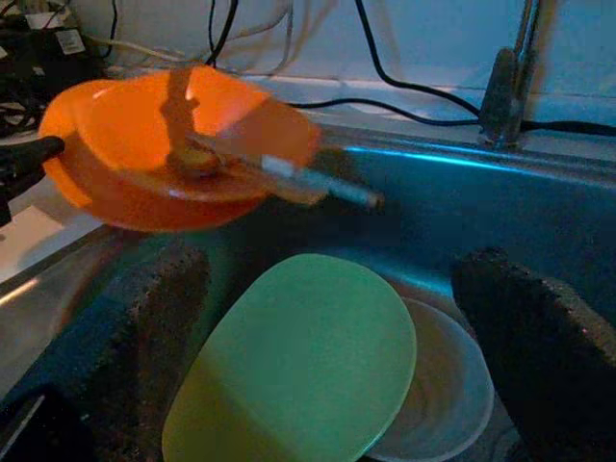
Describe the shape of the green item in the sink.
It looks like a rounded oval.
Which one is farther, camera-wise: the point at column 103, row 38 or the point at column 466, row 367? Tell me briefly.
The point at column 103, row 38 is the farther one.
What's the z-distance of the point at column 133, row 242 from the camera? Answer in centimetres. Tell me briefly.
Estimated at 30.2 cm.
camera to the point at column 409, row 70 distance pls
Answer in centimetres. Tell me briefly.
Roughly 44.0 cm from the viewpoint.
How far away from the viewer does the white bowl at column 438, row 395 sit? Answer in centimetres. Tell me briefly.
That's 31.7 cm.
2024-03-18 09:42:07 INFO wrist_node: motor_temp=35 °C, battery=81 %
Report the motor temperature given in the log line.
The motor temperature is 35 °C.
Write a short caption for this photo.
Orange dish tipped over a sink
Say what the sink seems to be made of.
Shiny metal, likely stainless steel
